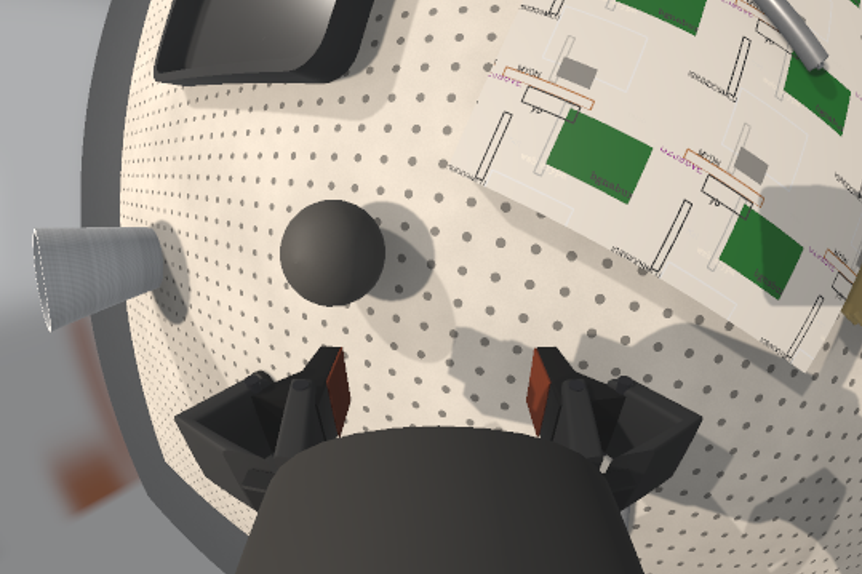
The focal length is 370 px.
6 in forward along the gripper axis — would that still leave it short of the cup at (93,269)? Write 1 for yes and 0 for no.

0

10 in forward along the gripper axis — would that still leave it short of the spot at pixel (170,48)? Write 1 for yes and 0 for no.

0

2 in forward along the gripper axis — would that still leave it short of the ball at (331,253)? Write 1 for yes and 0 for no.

0

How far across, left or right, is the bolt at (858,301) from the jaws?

0.150 m right, roughly.

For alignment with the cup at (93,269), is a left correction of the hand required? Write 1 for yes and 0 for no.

1

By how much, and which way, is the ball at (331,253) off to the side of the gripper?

Looks like 0.036 m left.

